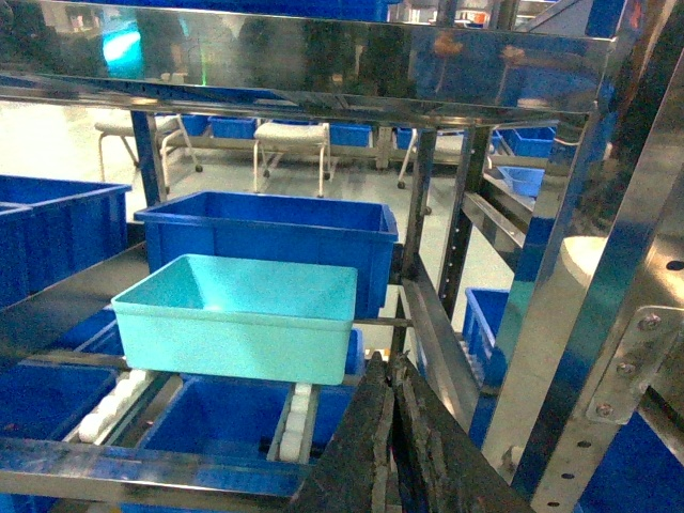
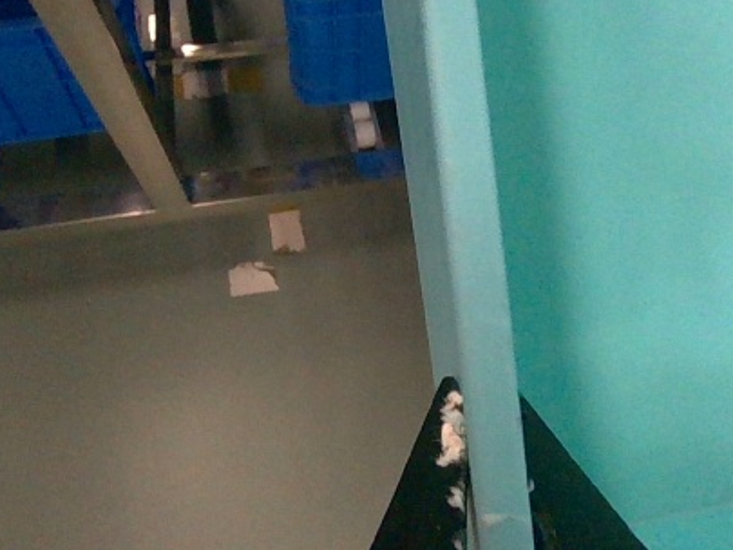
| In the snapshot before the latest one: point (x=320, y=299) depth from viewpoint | 0.810 meters |
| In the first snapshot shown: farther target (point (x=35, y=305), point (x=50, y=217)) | Point (x=50, y=217) |
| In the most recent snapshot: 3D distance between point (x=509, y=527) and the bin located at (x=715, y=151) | 0.121 meters |
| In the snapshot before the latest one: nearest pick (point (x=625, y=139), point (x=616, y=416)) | Point (x=625, y=139) |
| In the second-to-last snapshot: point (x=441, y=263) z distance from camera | 1.127 meters |
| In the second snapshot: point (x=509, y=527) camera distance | 0.071 meters |
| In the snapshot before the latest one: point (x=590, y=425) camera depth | 0.388 meters |
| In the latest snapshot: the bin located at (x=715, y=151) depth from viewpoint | 0.160 meters |
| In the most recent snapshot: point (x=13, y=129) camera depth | 0.752 meters |
